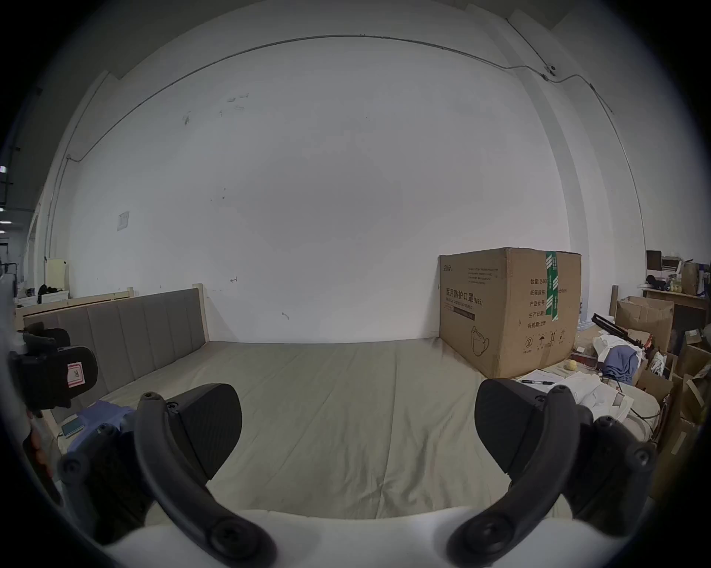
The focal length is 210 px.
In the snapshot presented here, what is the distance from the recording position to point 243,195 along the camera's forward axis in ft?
3.719

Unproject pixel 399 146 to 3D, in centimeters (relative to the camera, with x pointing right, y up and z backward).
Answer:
(28.4, 88.0, -113.8)

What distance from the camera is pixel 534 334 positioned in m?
0.607

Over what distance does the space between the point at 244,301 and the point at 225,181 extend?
810mm

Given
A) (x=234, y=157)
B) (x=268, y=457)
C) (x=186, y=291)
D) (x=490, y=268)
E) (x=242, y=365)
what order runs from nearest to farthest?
(x=268, y=457) → (x=490, y=268) → (x=242, y=365) → (x=186, y=291) → (x=234, y=157)

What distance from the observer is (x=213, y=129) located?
1.071 meters

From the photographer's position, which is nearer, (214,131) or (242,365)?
(242,365)

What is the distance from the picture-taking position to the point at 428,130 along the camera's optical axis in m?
1.126

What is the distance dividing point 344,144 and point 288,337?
1248mm

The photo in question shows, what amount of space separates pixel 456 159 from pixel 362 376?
140.6 centimetres

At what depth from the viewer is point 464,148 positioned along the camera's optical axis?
113.3 centimetres

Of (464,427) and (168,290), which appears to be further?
(168,290)

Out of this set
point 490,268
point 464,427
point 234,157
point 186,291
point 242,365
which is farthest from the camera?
point 234,157

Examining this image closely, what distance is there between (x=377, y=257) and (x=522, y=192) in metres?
1.249

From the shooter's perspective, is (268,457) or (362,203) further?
(362,203)

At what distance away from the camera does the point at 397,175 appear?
1154mm

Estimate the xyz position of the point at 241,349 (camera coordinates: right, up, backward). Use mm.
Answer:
(-644, -368, -1051)

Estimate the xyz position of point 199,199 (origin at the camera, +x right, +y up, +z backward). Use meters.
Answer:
(-1.068, 0.582, -1.115)

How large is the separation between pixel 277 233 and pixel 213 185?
2.052ft

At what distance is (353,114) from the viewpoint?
43.91 inches

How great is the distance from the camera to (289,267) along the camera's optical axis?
1.179m

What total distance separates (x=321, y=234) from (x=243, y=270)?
1.728 feet

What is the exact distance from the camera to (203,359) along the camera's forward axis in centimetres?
86.4
